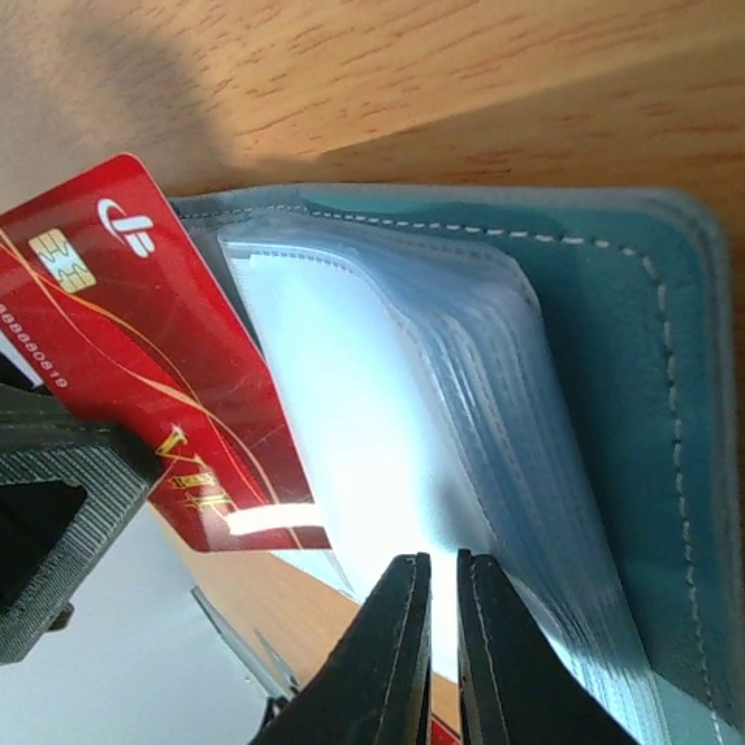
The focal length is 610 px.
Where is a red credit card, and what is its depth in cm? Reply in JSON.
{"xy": [89, 275], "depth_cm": 10.7}
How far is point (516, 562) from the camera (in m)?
0.078
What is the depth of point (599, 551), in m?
0.074
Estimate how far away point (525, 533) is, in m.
0.074
